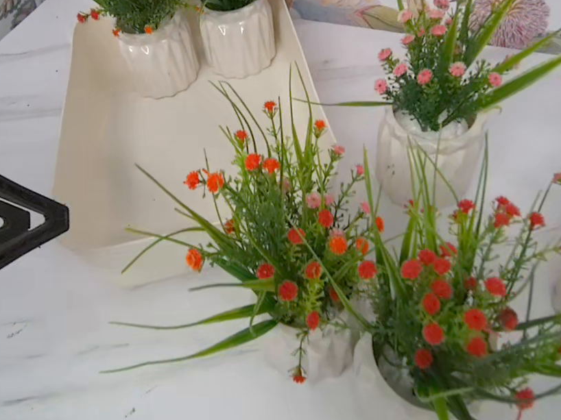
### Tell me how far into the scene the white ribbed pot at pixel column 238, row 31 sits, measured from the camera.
roughly 52.1 cm

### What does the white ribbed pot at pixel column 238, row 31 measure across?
roughly 8.5 cm

